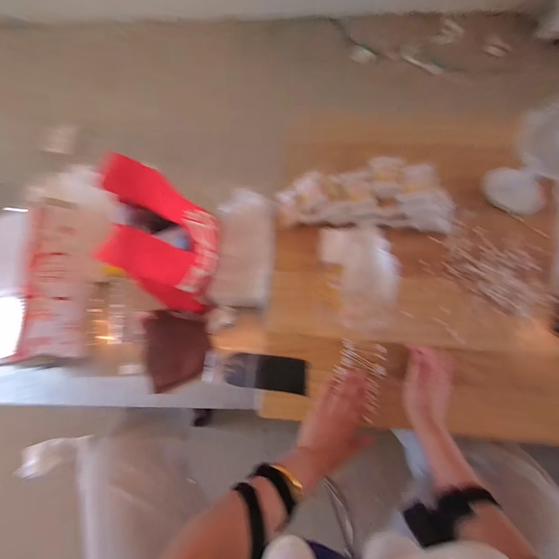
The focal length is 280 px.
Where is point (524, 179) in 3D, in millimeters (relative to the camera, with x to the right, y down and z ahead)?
(527, -213, 589)

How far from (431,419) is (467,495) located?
0.094 m

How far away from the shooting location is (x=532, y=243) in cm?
55.4

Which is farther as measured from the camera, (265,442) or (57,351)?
(265,442)

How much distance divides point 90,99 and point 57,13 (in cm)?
29.6

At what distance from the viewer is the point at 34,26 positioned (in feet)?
3.365

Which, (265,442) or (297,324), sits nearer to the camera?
(297,324)

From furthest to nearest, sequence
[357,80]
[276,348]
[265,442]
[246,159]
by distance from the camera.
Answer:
[246,159] > [357,80] > [265,442] > [276,348]

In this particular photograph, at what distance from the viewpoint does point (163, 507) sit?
41.8 cm

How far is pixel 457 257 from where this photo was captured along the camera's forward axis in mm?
565

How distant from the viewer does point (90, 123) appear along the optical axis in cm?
116.2

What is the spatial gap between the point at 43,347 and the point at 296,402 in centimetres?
48.7

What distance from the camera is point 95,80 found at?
3.789ft

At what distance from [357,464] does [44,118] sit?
1.655 m

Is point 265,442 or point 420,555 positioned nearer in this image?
point 420,555

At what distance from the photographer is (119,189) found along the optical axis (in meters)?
0.432

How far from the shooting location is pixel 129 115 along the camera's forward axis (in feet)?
4.011

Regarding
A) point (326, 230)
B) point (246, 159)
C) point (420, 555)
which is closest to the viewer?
point (420, 555)

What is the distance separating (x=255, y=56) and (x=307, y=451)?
1615mm

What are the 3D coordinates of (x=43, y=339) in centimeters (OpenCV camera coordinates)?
(-45.0, 11.6, 53.2)

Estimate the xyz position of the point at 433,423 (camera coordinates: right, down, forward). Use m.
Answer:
(0.232, 0.217, 0.407)

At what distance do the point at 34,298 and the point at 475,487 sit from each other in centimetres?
79.4

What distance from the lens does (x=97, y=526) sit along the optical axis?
16.40 inches
